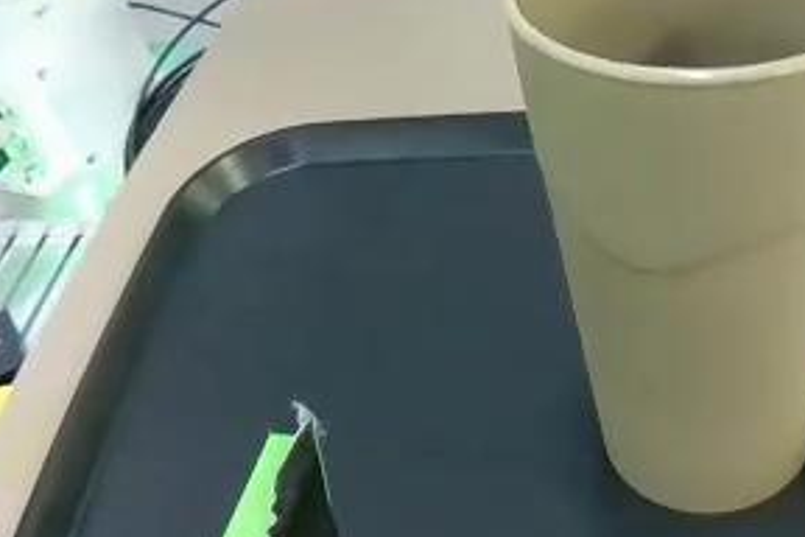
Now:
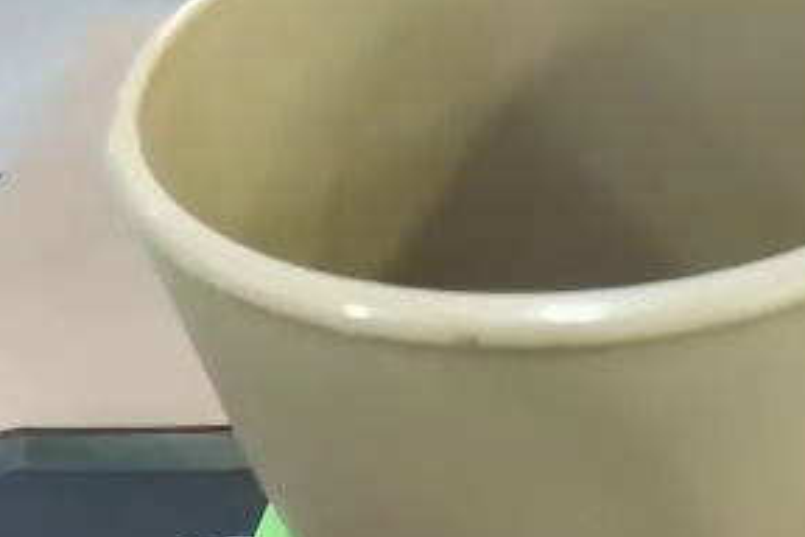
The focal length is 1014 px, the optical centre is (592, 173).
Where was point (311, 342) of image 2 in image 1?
on the gripper
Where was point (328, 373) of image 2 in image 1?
on the gripper
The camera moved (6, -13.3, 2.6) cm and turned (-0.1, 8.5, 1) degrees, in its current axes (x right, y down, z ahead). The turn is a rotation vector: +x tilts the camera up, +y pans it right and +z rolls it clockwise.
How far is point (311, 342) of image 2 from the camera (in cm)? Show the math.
Match in image 1: it moves with the camera, so can't triangulate
Estimated depth ≈ 6.2 cm
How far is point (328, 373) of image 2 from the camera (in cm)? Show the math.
Match in image 1: it moves with the camera, so can't triangulate
Estimated depth ≈ 6.4 cm
